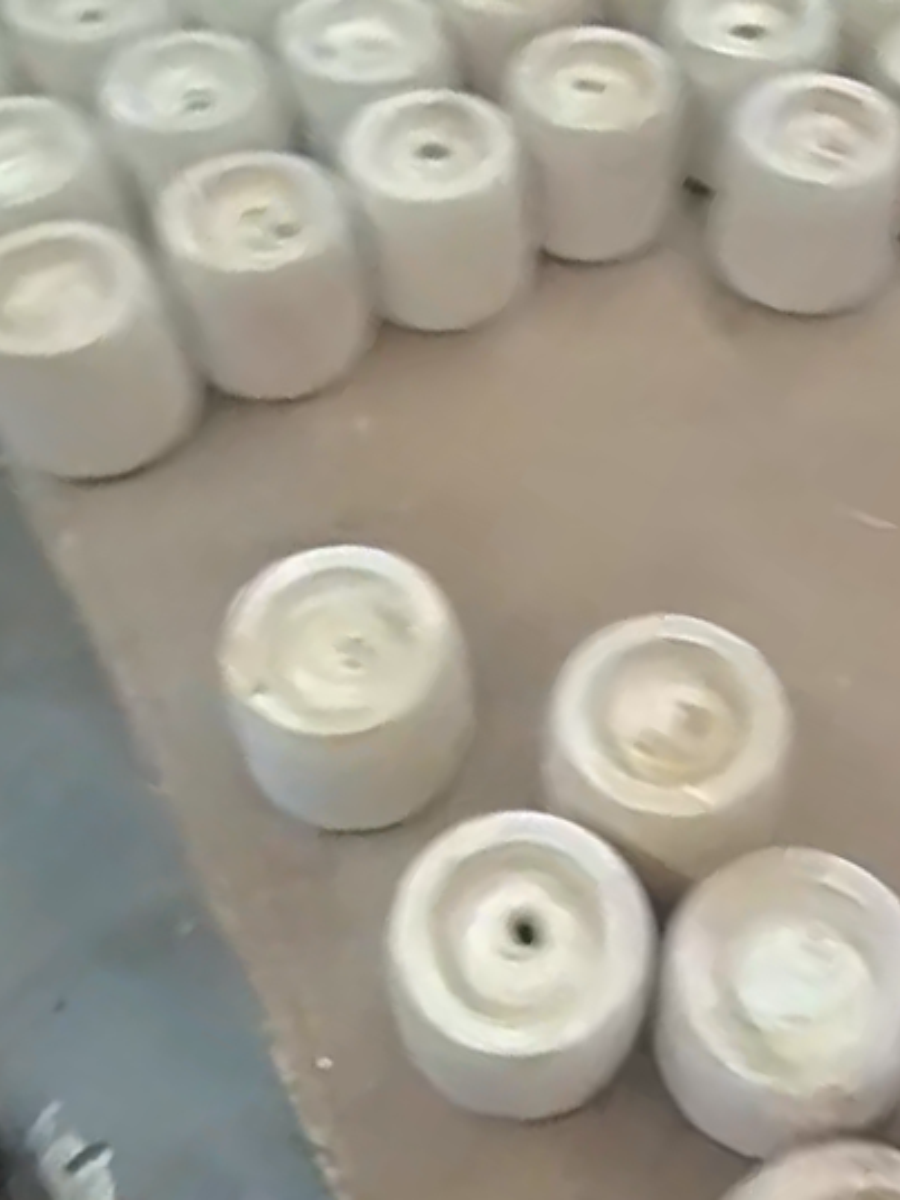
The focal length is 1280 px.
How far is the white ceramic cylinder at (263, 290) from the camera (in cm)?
91.3
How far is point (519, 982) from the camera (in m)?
0.612
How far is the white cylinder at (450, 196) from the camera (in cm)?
95.8
